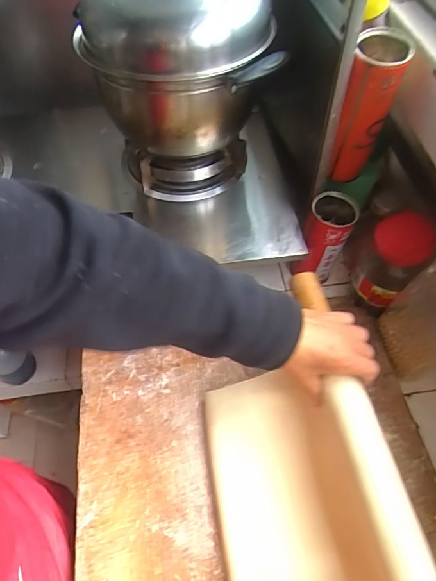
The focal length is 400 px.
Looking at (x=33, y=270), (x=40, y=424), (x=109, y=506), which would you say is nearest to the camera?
(x=33, y=270)

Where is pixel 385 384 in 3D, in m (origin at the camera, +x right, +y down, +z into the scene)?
(0.230, 0.129, 0.554)

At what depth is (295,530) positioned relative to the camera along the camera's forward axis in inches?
17.28

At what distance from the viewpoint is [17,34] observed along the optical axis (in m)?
0.771

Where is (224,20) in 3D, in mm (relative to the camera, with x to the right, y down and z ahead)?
(7, -322, 479)

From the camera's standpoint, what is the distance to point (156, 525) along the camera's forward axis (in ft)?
1.536

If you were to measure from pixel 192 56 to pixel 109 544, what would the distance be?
22.40 inches

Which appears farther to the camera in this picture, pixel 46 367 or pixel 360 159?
pixel 46 367

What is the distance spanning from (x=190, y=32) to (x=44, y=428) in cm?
111.3

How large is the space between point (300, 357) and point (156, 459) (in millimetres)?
244

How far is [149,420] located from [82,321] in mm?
269

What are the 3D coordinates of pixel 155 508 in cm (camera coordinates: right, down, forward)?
(-7.4, 25.9, 47.7)

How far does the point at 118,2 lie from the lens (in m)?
0.484

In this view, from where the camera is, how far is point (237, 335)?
36.7 centimetres

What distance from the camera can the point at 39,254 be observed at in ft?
0.863

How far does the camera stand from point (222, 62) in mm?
473

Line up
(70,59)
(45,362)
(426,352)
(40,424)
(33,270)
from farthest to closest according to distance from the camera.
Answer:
(40,424), (45,362), (70,59), (426,352), (33,270)

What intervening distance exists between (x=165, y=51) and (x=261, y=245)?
280mm

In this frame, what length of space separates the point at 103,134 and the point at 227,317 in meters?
0.553

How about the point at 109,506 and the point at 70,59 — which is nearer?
the point at 109,506

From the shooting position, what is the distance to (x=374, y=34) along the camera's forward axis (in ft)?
1.508

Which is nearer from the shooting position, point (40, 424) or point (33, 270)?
point (33, 270)

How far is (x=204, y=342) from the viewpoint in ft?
1.248
